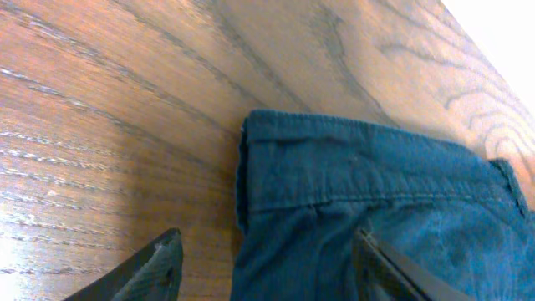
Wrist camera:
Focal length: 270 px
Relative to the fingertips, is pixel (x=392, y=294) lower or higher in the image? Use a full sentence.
Pixel (x=392, y=294) is lower in the image.
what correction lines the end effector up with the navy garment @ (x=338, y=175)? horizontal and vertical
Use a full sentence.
To aim the arm at the navy garment, jog it 0.04 metres to the right and 0.01 metres up.
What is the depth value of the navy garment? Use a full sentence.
The range from the camera to the navy garment is 0.13 metres.
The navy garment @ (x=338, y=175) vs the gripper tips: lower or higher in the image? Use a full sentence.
In the image, the navy garment @ (x=338, y=175) appears higher than the gripper tips.
